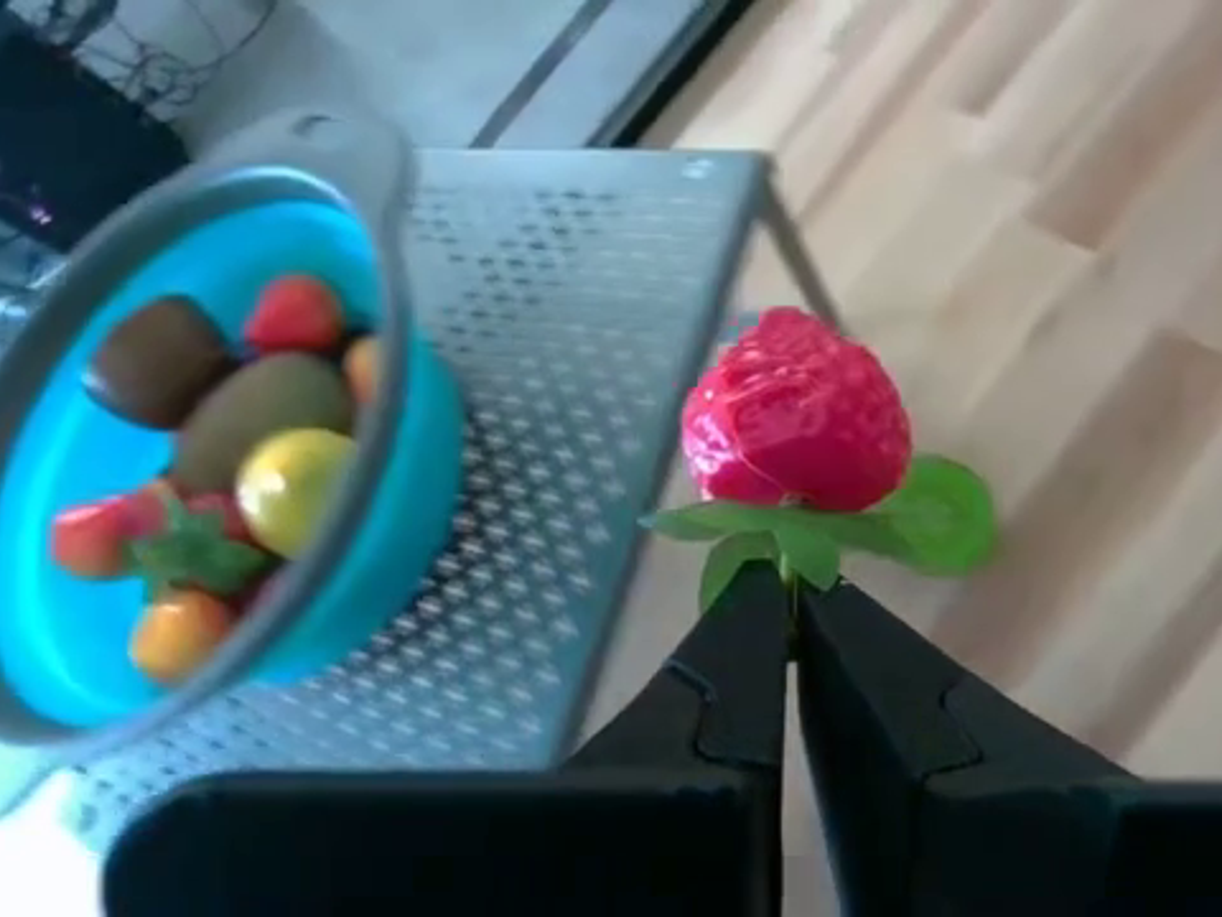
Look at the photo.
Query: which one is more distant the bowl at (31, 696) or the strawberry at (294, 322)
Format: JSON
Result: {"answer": "strawberry"}
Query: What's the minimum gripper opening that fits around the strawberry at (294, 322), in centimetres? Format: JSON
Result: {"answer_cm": 3.0}
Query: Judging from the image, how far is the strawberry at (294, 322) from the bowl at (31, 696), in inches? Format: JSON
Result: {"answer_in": 5.7}
